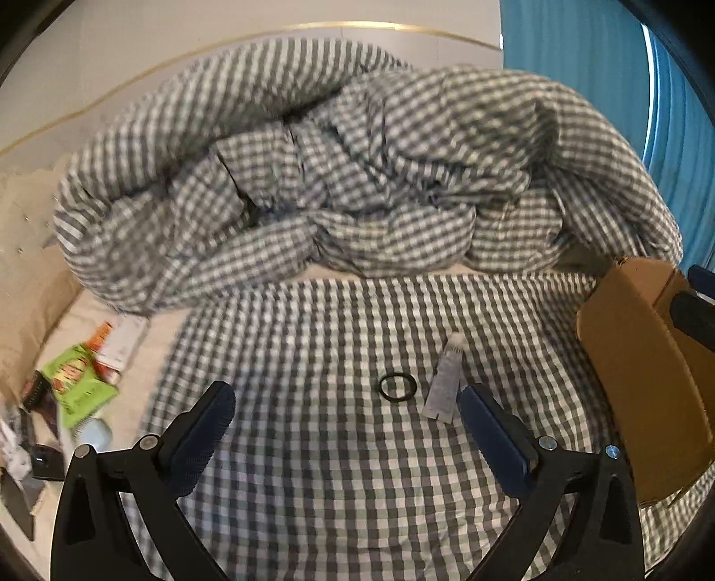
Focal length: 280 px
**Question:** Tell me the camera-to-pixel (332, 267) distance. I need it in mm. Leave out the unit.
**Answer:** 446

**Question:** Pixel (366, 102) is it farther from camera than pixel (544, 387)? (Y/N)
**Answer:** Y

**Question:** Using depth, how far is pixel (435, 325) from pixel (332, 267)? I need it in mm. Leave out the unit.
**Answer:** 190

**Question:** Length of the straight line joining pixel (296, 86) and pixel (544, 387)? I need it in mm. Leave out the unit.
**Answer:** 510

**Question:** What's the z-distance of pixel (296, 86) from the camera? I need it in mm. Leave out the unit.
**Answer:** 285

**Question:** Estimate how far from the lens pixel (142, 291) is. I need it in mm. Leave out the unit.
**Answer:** 317

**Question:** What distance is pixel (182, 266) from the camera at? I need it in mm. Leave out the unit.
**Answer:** 355

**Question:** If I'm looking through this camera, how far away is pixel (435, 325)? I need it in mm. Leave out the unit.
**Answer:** 355

